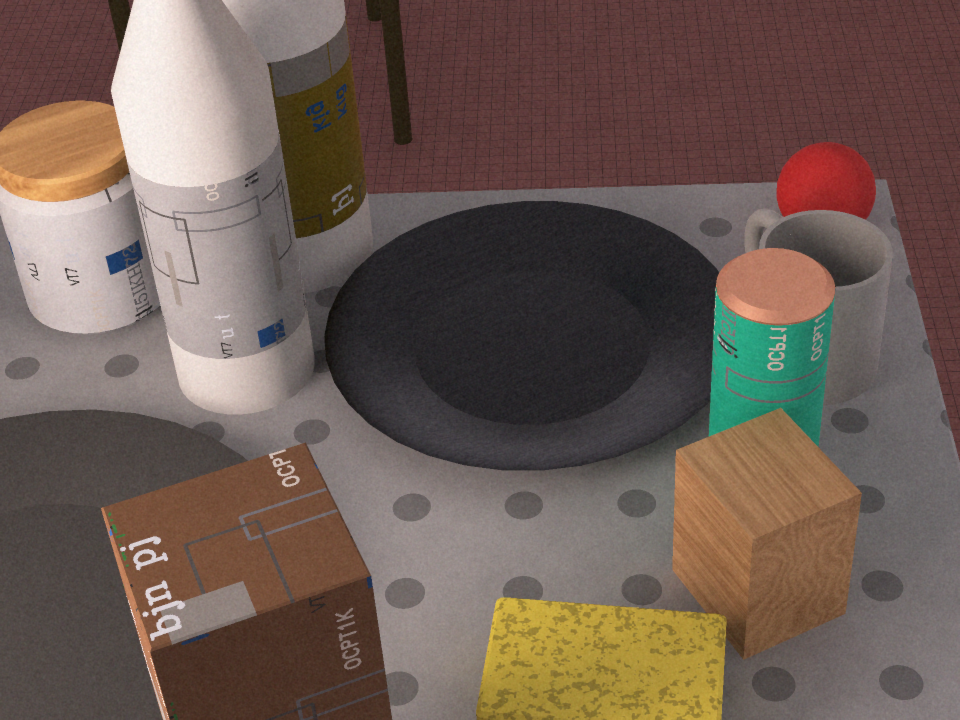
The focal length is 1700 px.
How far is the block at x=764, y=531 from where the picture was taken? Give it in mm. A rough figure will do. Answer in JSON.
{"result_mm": 720}
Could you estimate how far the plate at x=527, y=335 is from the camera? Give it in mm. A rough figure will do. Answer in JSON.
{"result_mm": 942}
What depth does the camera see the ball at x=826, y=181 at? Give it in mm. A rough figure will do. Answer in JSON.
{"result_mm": 958}
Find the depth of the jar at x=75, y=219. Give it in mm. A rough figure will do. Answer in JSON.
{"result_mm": 910}
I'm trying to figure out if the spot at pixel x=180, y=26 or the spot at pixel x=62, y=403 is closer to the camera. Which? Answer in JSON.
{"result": "spot at pixel x=180, y=26"}
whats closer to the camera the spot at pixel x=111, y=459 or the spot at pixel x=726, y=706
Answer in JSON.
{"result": "spot at pixel x=726, y=706"}
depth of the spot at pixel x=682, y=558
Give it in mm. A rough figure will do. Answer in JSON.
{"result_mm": 796}
